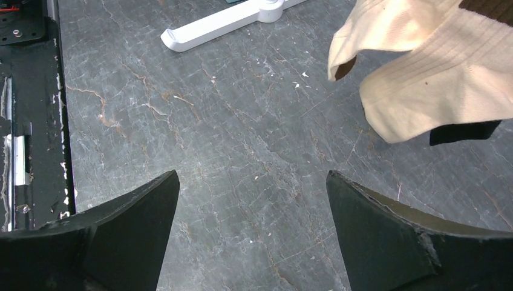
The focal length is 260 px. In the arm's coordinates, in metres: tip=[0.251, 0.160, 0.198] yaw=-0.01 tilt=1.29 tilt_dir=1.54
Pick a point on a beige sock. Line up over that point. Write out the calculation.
Beige sock: pixel (389, 24)
Spot straight below the gripper: (241, 219)
Gap right in the picture ≈ 0.104 m
Gap up in the picture ≈ 0.119 m
Picture right, in the arm's axes = (cos(yaw), sin(yaw)) = (cos(-0.01), sin(-0.01)) = (1.000, -0.010)
Picture up, in the arm's axes = (-sin(yaw), cos(yaw)) = (0.010, 1.000)
Move = gap right · picture right + gap up · picture up = 0.104 · (1.000, -0.010) + 0.119 · (0.010, 1.000) = (0.105, 0.118) m
Goal = tip + move = (0.251, 0.160) + (0.105, 0.118) = (0.356, 0.278) m
Distance to move = √(0.105² + 0.118²) = 0.158 m
Already lined up (within 0.02 m)? 0.158 ≥ 0.02, so no
